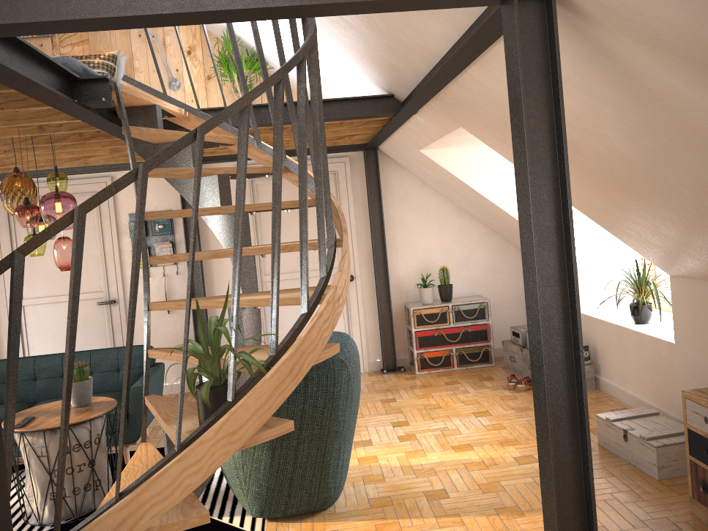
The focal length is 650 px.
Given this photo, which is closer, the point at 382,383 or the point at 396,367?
the point at 382,383

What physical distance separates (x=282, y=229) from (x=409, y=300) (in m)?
1.56

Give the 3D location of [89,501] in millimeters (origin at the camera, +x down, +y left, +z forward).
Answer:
(1434, 1610, 4020)

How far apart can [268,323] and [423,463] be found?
2.94 meters

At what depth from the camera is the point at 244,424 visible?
8.04 feet

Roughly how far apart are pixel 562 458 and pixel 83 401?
3180mm

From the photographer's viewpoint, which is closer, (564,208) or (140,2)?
(140,2)

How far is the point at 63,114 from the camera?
3735 mm

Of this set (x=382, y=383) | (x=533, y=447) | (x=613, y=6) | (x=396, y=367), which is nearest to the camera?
(x=613, y=6)

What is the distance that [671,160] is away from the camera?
274 cm

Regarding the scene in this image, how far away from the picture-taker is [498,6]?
7.24ft

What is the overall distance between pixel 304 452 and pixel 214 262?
11.7 ft

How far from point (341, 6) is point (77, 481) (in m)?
3.29

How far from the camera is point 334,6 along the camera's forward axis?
2027 millimetres

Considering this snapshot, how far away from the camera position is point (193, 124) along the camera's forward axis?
432cm

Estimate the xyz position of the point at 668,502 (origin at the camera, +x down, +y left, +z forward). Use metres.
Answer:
(1.27, -1.68, 3.52)

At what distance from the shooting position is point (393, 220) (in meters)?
6.93

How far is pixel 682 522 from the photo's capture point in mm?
3302

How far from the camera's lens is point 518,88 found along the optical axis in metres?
2.09

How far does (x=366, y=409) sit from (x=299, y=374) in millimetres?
3147

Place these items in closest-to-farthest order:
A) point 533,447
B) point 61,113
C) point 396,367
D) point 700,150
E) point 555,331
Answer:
point 555,331 < point 700,150 < point 61,113 < point 533,447 < point 396,367

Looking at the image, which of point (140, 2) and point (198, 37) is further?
point (198, 37)

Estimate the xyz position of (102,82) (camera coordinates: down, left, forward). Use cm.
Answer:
(-94, 129, 329)
